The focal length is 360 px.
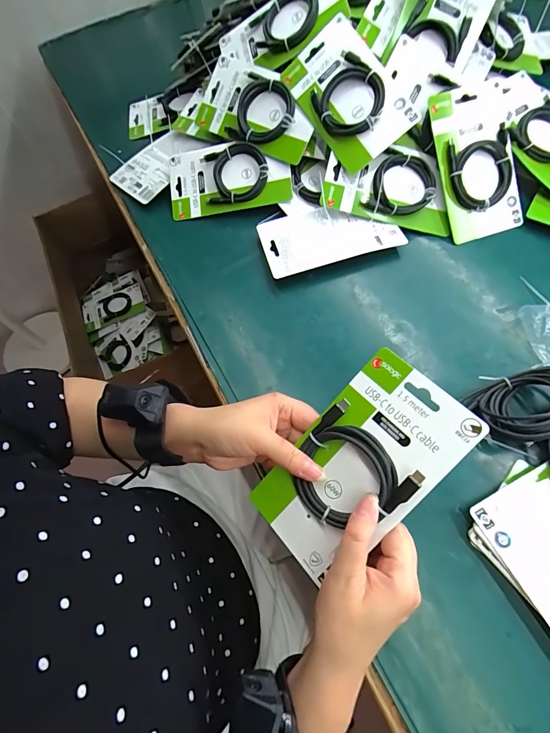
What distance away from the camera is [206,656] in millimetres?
300

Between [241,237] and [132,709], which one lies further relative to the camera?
[241,237]

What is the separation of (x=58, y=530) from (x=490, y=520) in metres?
0.348

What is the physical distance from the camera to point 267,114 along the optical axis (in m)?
0.487

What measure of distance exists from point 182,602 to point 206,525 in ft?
0.483

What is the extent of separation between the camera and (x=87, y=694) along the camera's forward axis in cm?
19.4

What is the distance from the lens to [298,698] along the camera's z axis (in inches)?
9.83

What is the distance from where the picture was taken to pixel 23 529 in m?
0.218

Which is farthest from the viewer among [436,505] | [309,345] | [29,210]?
[29,210]

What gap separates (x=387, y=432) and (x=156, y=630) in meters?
0.221

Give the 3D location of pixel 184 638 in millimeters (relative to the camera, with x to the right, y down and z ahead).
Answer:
(-69, 209, 273)

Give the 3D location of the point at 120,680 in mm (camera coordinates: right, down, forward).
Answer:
(-92, 188, 212)

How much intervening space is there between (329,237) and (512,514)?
36.7 centimetres

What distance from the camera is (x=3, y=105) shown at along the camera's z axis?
2.554 feet

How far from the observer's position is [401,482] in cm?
26.4

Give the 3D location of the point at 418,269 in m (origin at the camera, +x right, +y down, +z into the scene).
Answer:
(0.183, -0.125, 0.456)

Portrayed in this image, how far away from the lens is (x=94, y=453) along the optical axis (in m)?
0.381

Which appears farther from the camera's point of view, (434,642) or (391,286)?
(391,286)

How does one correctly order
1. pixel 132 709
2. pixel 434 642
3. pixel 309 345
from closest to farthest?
pixel 132 709 < pixel 434 642 < pixel 309 345

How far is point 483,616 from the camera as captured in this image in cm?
30.3

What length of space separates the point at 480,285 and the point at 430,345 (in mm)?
108

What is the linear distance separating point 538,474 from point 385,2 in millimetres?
601

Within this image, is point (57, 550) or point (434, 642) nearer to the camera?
point (57, 550)
